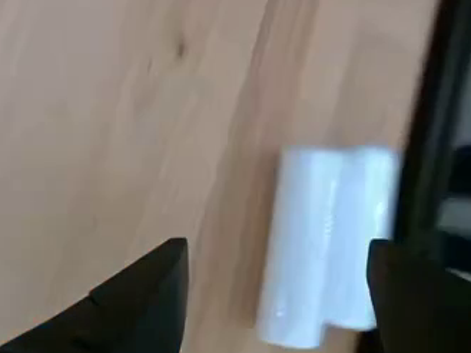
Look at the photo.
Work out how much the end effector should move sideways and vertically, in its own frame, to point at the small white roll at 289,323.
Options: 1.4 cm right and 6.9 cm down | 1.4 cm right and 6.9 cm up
1.4 cm right and 6.9 cm down
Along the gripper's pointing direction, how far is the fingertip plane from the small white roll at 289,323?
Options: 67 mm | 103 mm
67 mm
